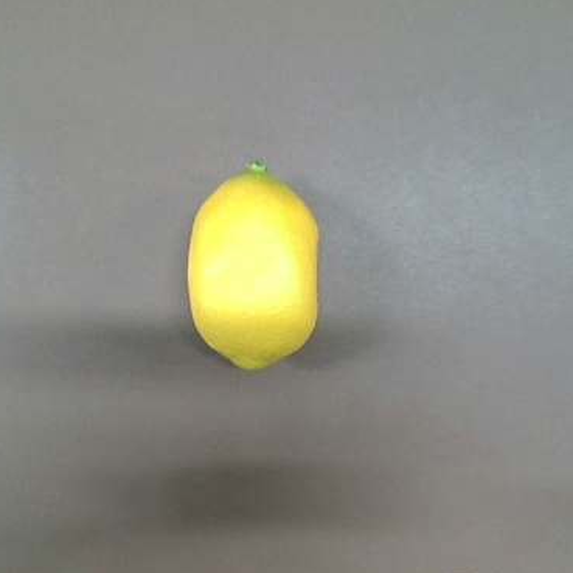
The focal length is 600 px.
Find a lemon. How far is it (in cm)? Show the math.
Location: (253, 236)
Edges: (188, 264), (315, 266)
Apparent size = √((315 − 188)² + (266 − 264)²) = 127 px
True size ≈ 5.3 cm
Distance from the camera = focal length × true size ÷ apparent size = 600 × 5.3 ÷ 127 = 25.0 cm
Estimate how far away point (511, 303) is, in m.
0.294
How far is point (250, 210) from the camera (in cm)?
24.3
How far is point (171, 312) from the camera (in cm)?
30.5
